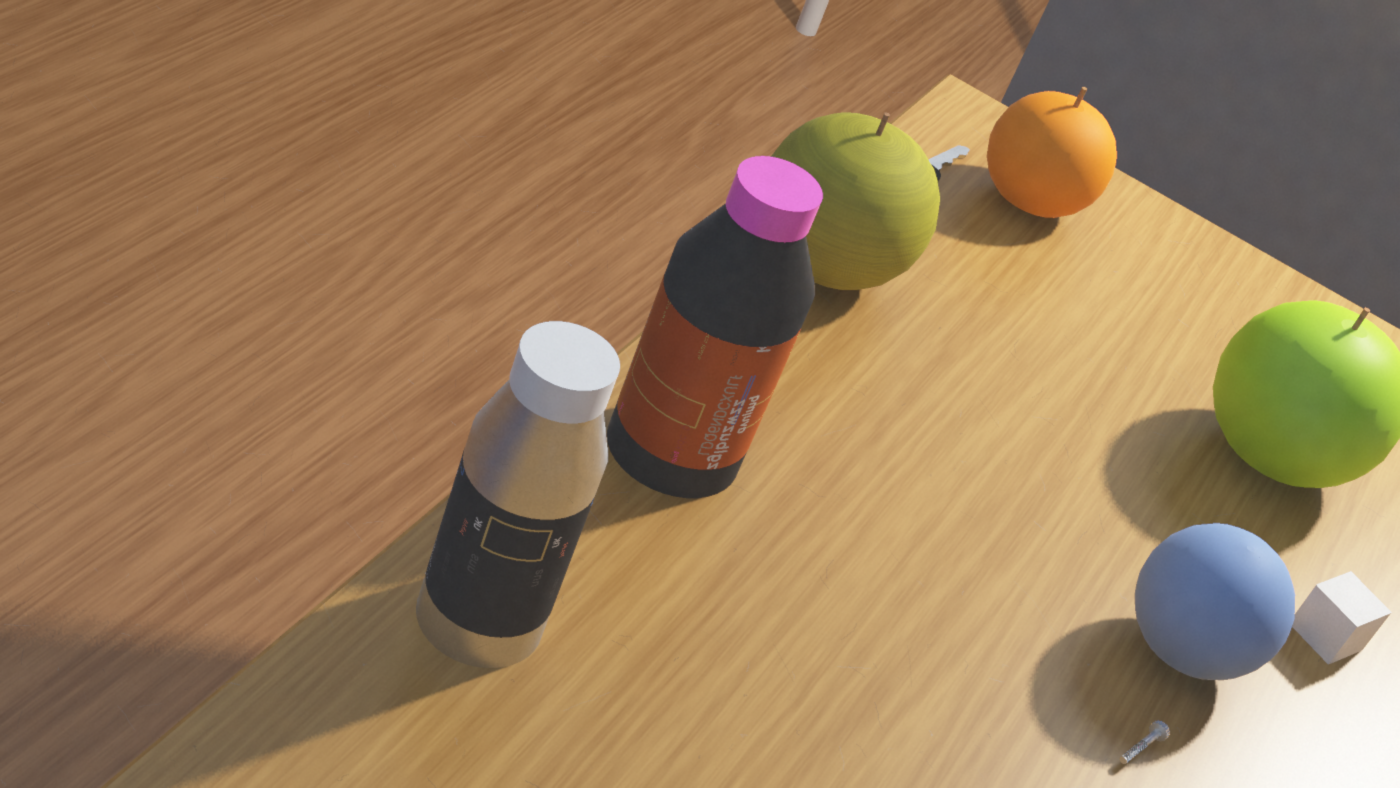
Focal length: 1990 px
1. Out of the ball near column 1214, row 602 and the bottle near column 520, row 499, which is closer in?
The bottle
2. Please report the distance between the lens and the bolt near column 1155, row 733.
69.7 centimeters
3. Is the surface at column 1395, row 385 further away from the camera than the surface at column 735, row 411?
Yes
4. Order the surface at column 301, row 331 and the surface at column 738, row 107 by distance to the camera: which is closest?
The surface at column 301, row 331
5. How far does the surface at column 282, row 55 lie from the point of view of this shot?
218.8 centimeters
6. Identify the one closer to the camera: the surface at column 200, row 730 or the surface at column 1304, row 475.
The surface at column 200, row 730
7. Can you measure the surface at column 735, row 411 to the bottle near column 520, row 499?
13.1 centimeters
